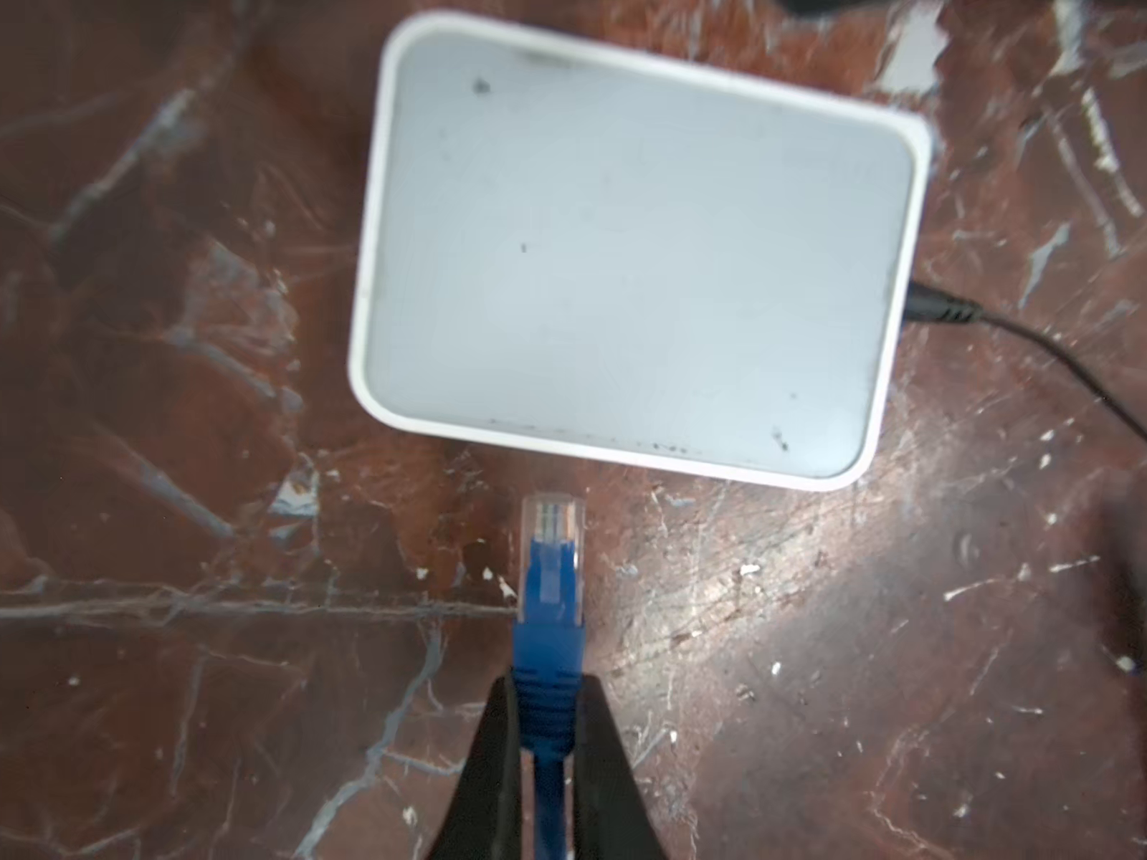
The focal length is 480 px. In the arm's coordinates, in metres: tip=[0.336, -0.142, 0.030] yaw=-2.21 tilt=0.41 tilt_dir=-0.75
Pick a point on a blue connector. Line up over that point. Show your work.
Blue connector: pixel (550, 634)
Spot straight below the gripper: (546, 708)
Error right in the image ~ 0.001 m
Error up in the image ~ 0.016 m
Image right, in the arm's axes = (cos(yaw), sin(yaw)) = (cos(-2.21), sin(-2.21)) = (-0.597, -0.803)
Image up, in the arm's axes = (-sin(yaw), cos(yaw)) = (0.803, -0.597)
Move = error right * image right + error up * image up = 0.001 * (-0.597, -0.803) + 0.016 * (0.803, -0.597) = (0.012, -0.010) m
Goal = tip + move = (0.336, -0.142) + (0.012, -0.010) = (0.348, -0.152) m
Length of the move = sqrt(0.012**2 + (-0.010)**2) = 0.016 m
Already lined up (within 0.02 m)? 0.016 < 0.02, so yes
